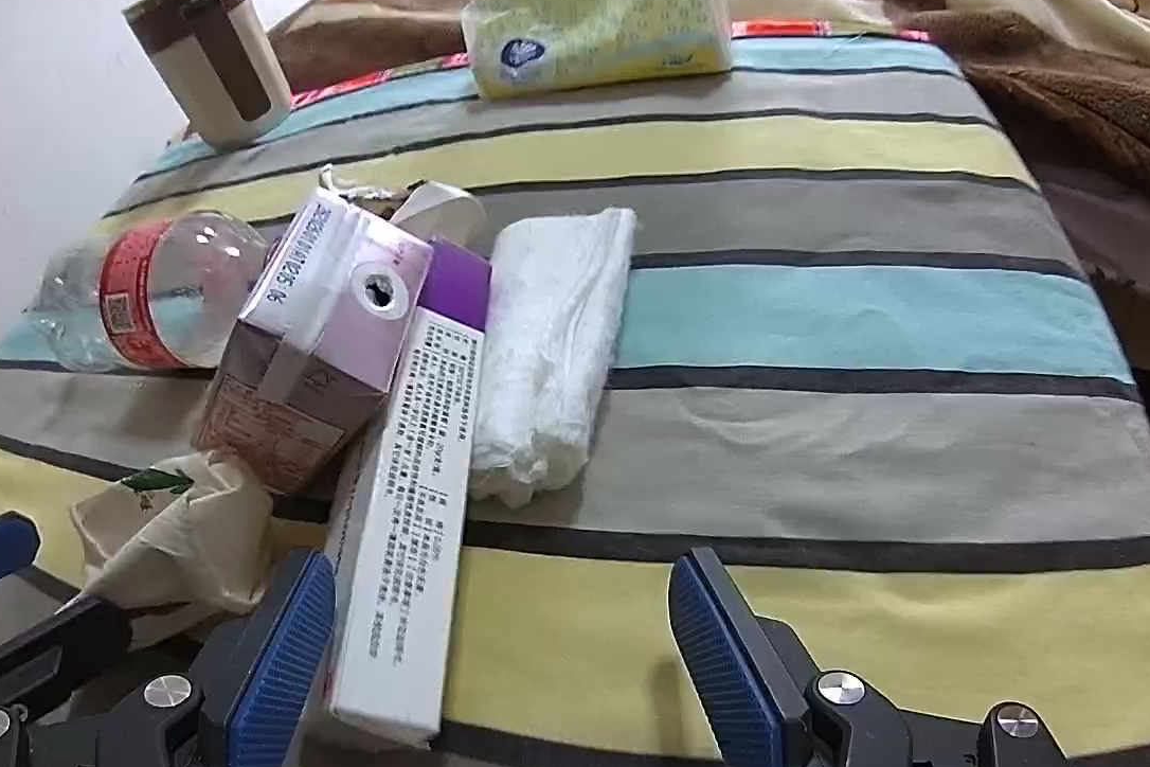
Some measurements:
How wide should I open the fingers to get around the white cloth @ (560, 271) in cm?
3.3
